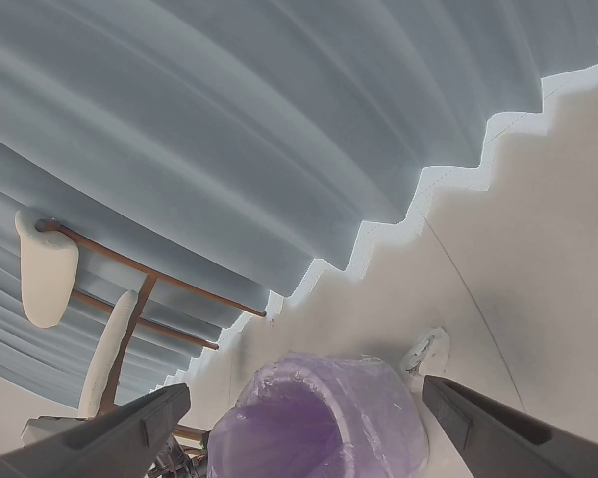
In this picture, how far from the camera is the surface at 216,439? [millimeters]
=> 264mm
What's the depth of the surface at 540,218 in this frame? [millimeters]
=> 325mm
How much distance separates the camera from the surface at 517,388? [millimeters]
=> 240mm
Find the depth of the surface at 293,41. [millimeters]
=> 367mm
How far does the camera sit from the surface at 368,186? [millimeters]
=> 476mm
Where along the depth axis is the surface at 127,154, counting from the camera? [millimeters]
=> 478mm
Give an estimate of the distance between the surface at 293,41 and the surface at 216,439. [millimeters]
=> 603mm
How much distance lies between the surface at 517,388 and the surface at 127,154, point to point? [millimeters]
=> 810mm
